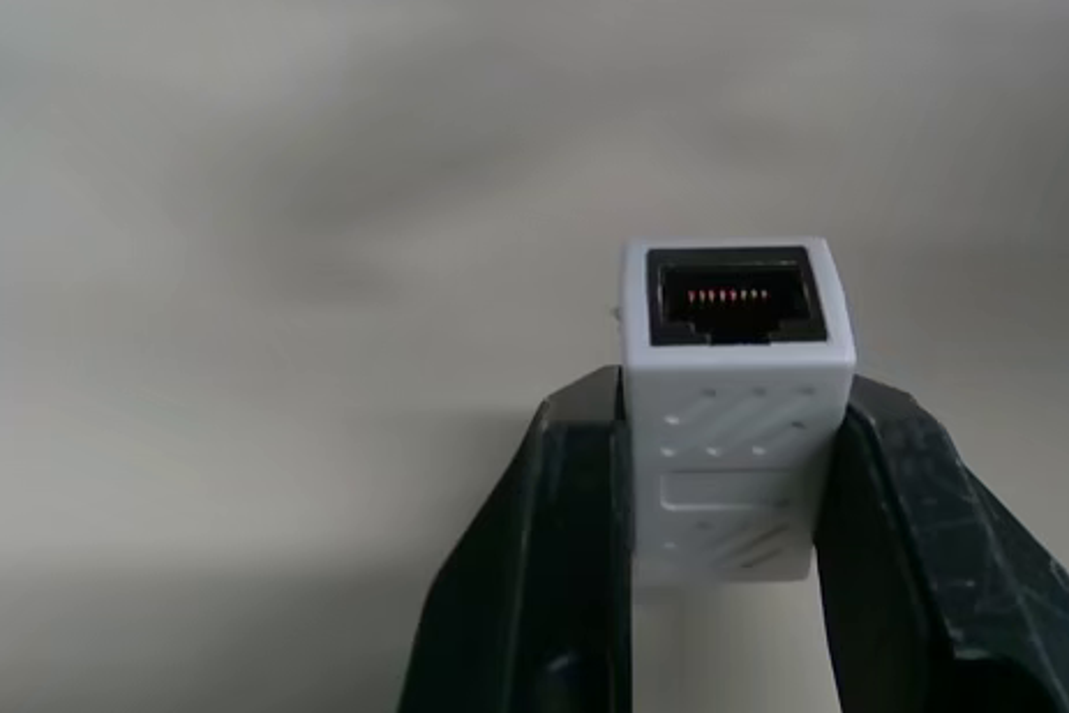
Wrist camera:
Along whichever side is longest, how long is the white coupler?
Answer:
0.036 m
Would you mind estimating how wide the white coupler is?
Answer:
0.020 m
